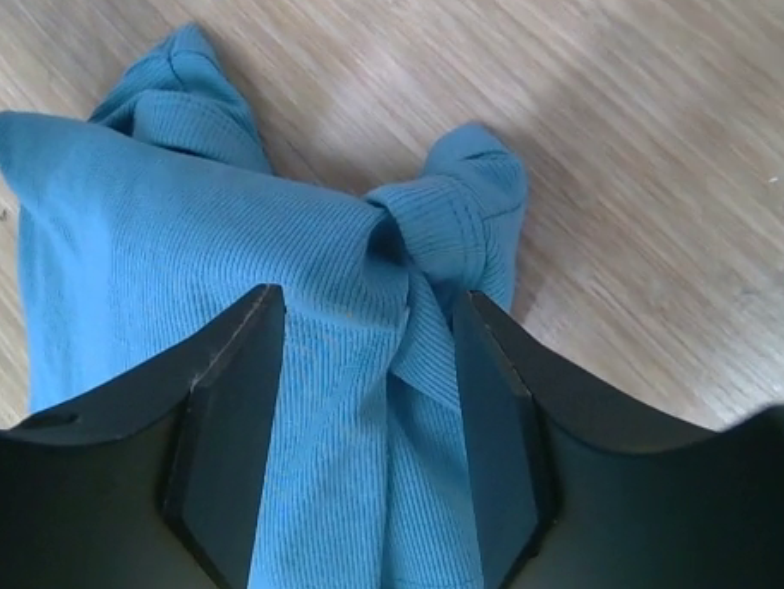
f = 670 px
1. For alignment with the teal cloth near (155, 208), would you move the gripper left or right?
A: left B: right
A: left
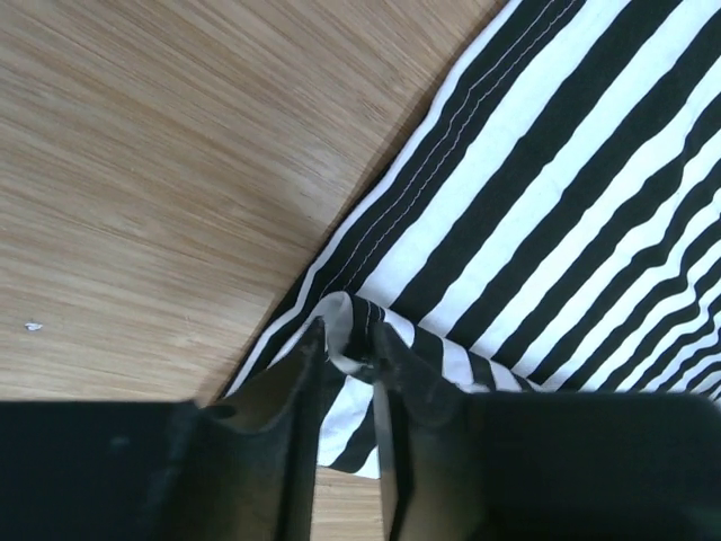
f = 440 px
2. For alignment with the striped fabric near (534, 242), would you move the gripper left or right?
A: right B: left
A: right
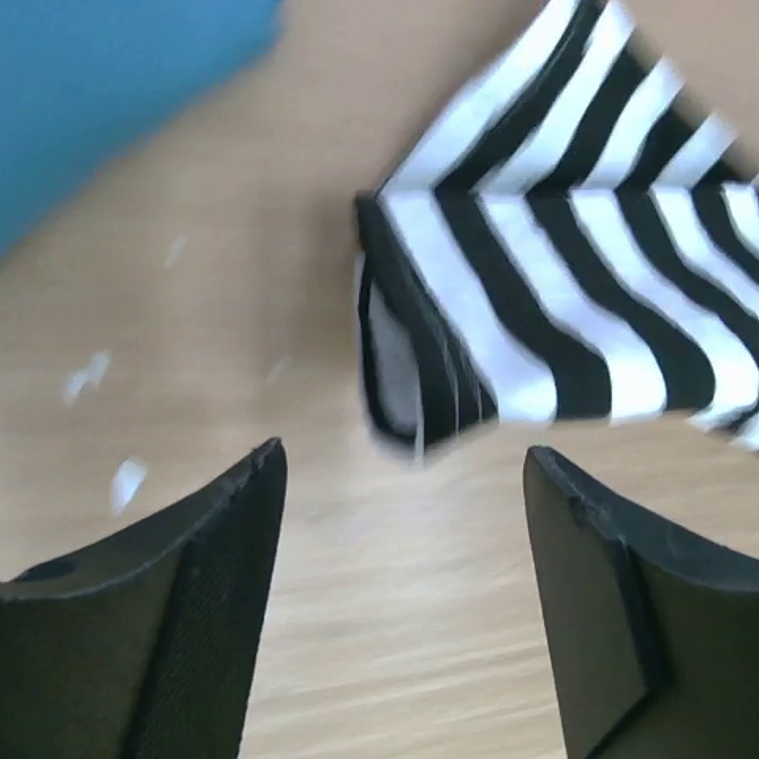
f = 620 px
3. For alignment with the striped fabric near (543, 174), would you move the gripper left or right?
A: right B: left
A: right
